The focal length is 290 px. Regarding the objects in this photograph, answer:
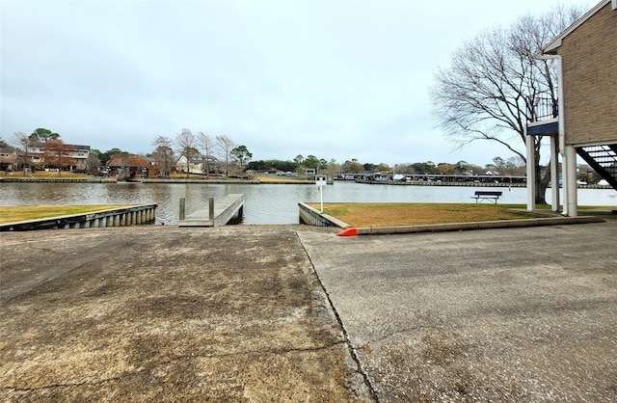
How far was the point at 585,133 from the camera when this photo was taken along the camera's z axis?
8.68 metres

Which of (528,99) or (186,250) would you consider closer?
(186,250)

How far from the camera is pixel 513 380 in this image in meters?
1.89

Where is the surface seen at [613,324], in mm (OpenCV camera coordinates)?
(2732, 1101, 2619)

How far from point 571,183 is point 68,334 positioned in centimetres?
1243

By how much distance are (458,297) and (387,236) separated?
3702 mm

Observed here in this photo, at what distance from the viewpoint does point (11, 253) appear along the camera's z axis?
5211 millimetres

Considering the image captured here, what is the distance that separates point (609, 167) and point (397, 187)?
191ft

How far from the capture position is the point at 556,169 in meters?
11.0

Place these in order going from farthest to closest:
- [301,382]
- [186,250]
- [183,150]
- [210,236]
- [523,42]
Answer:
[183,150], [523,42], [210,236], [186,250], [301,382]

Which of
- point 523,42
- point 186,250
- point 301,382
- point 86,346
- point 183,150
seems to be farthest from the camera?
point 183,150

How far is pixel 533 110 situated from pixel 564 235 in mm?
8953

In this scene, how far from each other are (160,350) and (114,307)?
117 cm

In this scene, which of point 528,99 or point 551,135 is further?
point 528,99

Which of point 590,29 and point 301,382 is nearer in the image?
point 301,382

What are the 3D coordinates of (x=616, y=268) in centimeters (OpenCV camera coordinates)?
(450, 98, 427)

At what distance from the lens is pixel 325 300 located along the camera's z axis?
3.21 meters

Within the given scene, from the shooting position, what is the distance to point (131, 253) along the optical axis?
17.3ft

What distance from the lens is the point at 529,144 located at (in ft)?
37.2

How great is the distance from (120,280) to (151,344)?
1975 mm

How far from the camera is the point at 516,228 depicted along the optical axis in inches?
309

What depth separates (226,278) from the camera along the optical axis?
3.94 metres

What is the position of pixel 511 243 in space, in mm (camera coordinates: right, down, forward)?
(4165, 861, 6004)
